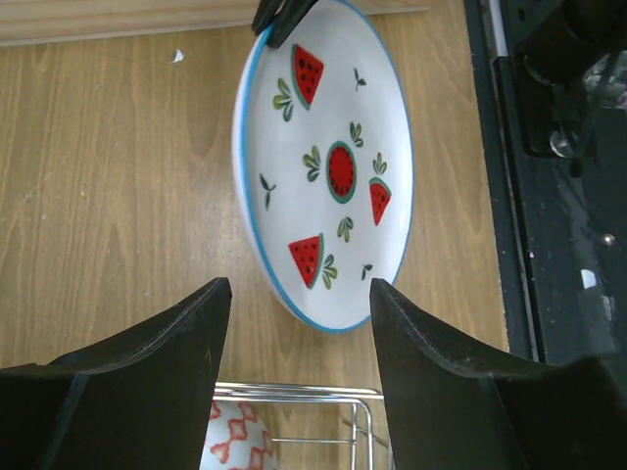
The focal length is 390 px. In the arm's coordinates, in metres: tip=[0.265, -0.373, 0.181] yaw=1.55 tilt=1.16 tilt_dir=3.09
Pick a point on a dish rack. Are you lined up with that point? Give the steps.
Dish rack: pixel (265, 392)
Going straight down, the gripper lands at: (295, 304)
Gap right in the image: about -0.015 m
Gap up in the image: about -0.046 m
Image right, in the arm's axes = (cos(yaw), sin(yaw)) = (cos(1.55), sin(1.55)) = (0.021, 1.000)
Image up, in the arm's axes = (-sin(yaw), cos(yaw)) = (-1.000, 0.021)
Move = gap right * image right + gap up * image up = -0.015 * (0.021, 1.000) + (-0.046) * (-1.000, 0.021) = (0.046, -0.016) m
New position = tip + move = (0.265, -0.373) + (0.046, -0.016) = (0.311, -0.389) m
Length of the move = sqrt(0.046^2 + (-0.016)^2) = 0.049 m
Lined up (within 0.02 m)? 0.049 >= 0.02, so no
